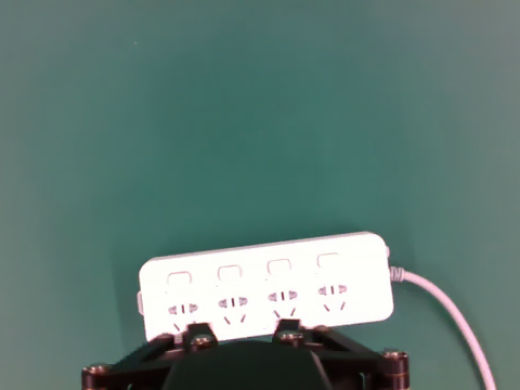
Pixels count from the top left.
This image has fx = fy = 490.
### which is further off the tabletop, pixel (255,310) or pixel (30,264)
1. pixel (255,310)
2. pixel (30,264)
1

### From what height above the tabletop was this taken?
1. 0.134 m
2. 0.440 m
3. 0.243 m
2

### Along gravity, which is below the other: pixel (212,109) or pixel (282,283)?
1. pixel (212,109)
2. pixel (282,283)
1

